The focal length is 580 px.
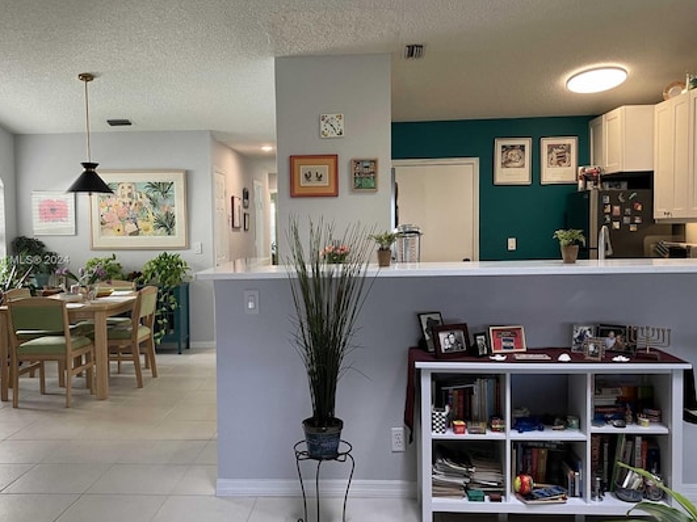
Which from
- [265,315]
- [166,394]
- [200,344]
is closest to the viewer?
[265,315]

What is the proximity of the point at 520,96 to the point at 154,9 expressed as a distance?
10.4 feet

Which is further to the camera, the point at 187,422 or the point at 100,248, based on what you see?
the point at 100,248

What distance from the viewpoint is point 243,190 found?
829 cm

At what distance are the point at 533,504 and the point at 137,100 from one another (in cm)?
462

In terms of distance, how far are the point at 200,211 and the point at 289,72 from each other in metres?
2.71

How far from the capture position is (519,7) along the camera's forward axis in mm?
3629

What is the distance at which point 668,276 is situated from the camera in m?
2.81

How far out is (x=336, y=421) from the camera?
252cm

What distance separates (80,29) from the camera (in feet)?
12.5

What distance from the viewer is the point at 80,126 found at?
609 centimetres

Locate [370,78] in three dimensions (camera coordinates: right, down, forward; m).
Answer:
(0.16, -1.31, 4.15)

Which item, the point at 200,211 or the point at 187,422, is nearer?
the point at 187,422

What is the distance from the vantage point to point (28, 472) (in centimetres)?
318

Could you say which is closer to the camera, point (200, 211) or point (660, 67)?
point (660, 67)

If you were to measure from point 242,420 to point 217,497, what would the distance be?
15.9 inches

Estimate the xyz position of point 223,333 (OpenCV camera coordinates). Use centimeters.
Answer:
(-63, 37, 289)

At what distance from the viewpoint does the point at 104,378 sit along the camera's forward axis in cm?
459

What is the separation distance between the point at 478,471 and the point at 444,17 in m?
2.69

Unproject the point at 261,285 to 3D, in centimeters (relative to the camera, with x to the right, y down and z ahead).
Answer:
(-43, 12, 287)

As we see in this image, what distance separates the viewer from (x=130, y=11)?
358cm

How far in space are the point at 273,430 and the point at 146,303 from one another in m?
2.61

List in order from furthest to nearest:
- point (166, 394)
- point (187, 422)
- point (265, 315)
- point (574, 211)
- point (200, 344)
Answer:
point (200, 344)
point (574, 211)
point (166, 394)
point (187, 422)
point (265, 315)
